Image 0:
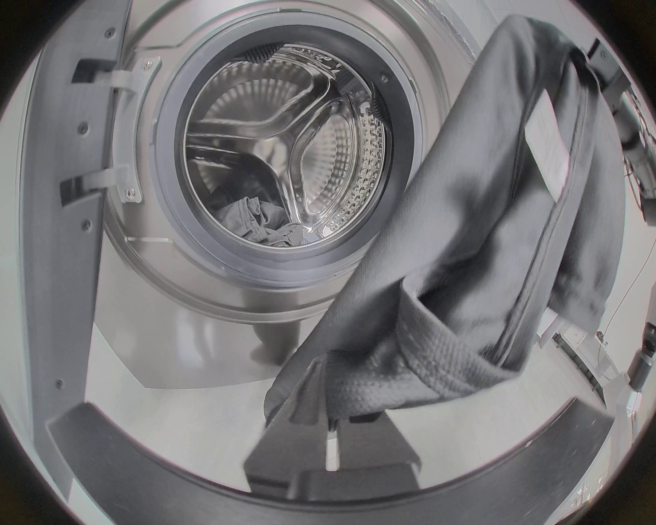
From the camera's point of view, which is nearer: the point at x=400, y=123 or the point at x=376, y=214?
the point at x=400, y=123
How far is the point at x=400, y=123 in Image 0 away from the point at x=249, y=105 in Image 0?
33.1 centimeters
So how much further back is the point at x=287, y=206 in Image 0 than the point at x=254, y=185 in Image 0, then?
6.2 centimeters
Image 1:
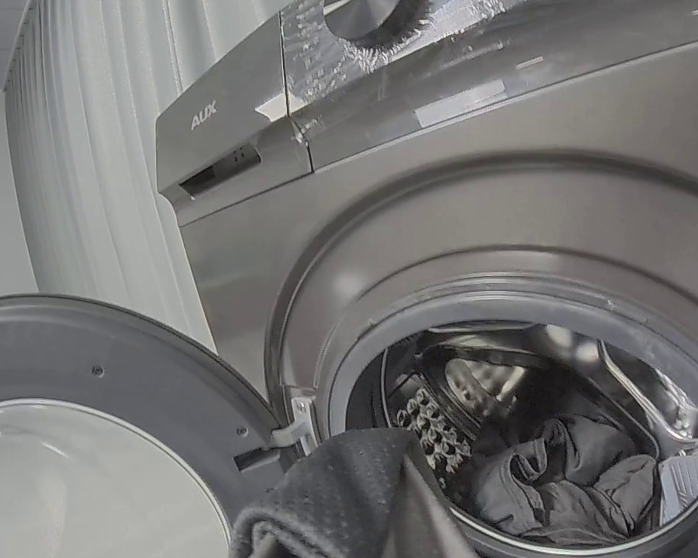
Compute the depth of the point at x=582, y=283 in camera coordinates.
18.2 centimeters
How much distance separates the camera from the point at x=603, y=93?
13.9 centimeters
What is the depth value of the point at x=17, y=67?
259.2 centimeters
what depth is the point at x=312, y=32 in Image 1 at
21.9 centimeters
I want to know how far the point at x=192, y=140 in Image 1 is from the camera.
32.2 centimeters
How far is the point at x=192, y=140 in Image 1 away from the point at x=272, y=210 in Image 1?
11.3 centimeters
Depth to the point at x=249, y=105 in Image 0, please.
29.6 centimeters
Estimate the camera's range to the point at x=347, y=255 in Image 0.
26.8 centimeters
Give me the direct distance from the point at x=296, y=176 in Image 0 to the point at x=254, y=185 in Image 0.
10.8 centimeters
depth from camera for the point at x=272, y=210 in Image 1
28.9 centimeters
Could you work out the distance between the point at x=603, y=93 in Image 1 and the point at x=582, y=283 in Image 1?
9.4 centimeters
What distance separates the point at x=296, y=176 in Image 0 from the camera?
43.0 centimeters
